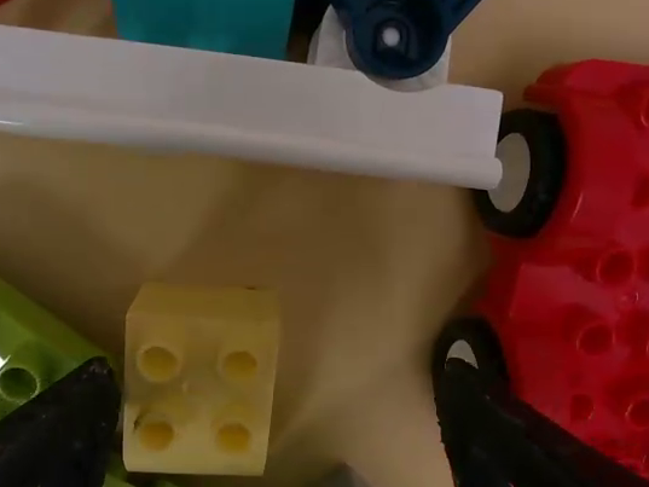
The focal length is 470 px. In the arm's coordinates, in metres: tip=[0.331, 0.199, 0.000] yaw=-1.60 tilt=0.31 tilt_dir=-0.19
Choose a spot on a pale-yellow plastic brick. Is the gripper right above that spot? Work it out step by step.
Pale-yellow plastic brick: pixel (202, 345)
Where the gripper would land: (273, 370)
Error right in the image ≈ -0.015 m
Error up in the image ≈ 0.007 m
Image right, in the arm's axes = (cos(yaw), sin(yaw)) = (cos(-1.60), sin(-1.60)) = (-0.029, -1.000)
Image up, in the arm's axes = (-sin(yaw), cos(yaw)) = (1.000, -0.029)
Move = error right × image right + error up × image up = -0.015 × (-0.029, -1.000) + 0.007 × (1.000, -0.029) = (0.007, 0.015) m
New position = tip + move = (0.331, 0.199) + (0.007, 0.015) = (0.338, 0.214) m
Length of the move = √(0.007² + 0.015²) = 0.017 m
Lined up (within 0.02 m)? 0.017 < 0.02, so yes
